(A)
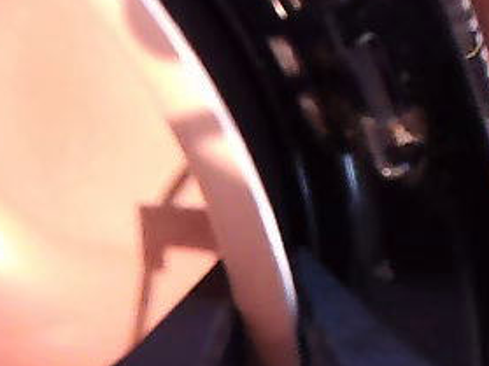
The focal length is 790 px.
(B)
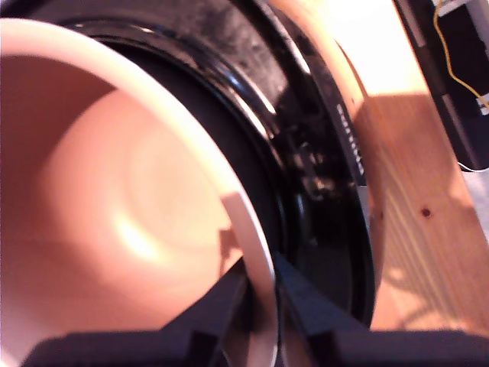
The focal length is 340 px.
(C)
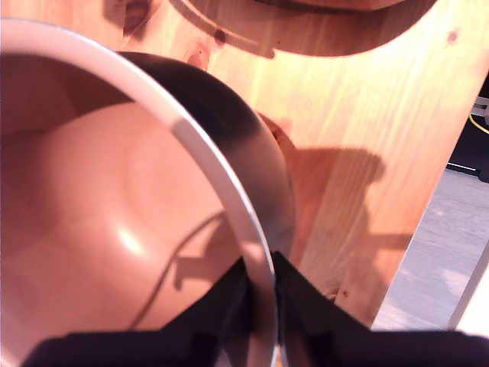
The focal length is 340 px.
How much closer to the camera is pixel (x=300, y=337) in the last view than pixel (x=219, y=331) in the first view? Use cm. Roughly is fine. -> 2 centimetres.
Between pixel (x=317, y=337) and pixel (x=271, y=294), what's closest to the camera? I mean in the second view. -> Pixel (x=317, y=337).
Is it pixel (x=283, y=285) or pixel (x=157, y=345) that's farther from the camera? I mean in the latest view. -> Pixel (x=283, y=285).
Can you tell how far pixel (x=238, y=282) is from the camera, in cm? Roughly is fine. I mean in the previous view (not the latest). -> 10 centimetres.
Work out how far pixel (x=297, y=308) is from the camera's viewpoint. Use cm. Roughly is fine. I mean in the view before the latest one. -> 9 centimetres.
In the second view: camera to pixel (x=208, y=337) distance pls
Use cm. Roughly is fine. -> 7 centimetres.
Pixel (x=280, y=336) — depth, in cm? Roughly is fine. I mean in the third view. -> 11 centimetres.
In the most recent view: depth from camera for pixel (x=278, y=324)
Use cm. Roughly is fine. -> 11 centimetres.
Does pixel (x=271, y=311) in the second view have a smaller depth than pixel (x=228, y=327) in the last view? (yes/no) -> No.
